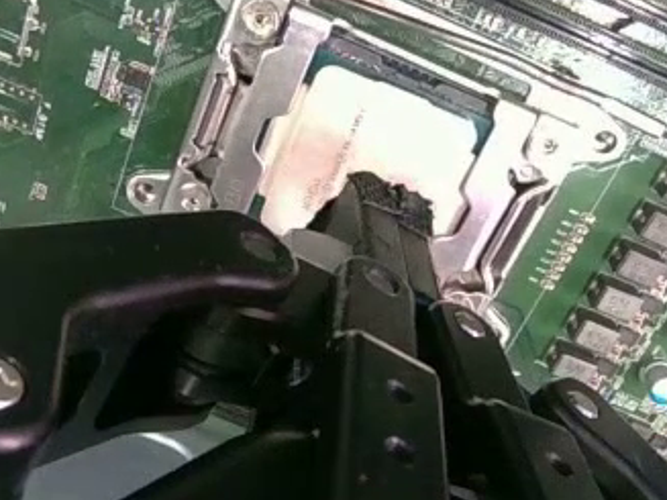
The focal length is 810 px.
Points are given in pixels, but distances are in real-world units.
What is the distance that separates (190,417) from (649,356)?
0.463ft

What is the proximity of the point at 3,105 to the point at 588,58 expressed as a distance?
13.6 centimetres

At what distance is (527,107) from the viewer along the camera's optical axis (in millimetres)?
180

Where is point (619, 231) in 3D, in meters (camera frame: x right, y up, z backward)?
(0.068, 0.004, -0.194)

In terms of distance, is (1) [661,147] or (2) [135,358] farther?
(1) [661,147]

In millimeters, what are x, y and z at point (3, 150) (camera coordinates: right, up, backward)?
(-82, 25, -199)

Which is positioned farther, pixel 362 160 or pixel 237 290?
pixel 362 160

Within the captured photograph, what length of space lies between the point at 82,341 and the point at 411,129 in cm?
11.1

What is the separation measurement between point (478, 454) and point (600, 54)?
110 millimetres

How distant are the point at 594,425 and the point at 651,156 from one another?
9.3 centimetres

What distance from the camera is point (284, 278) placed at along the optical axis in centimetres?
10.7

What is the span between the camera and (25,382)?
0.070 meters

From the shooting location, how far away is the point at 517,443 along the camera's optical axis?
0.094m

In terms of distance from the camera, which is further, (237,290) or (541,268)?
(541,268)

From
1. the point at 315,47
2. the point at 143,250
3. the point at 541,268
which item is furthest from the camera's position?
the point at 541,268

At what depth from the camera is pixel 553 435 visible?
99mm

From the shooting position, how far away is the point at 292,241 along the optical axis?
126 mm

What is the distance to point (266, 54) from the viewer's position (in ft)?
0.580

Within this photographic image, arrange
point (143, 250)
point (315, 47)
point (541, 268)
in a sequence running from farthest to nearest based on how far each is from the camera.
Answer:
point (541, 268) → point (315, 47) → point (143, 250)

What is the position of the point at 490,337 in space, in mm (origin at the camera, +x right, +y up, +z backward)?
(24, -14, -126)

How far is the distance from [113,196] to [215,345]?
0.352ft

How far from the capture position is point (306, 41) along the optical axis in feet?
0.575

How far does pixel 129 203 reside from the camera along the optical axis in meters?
0.202
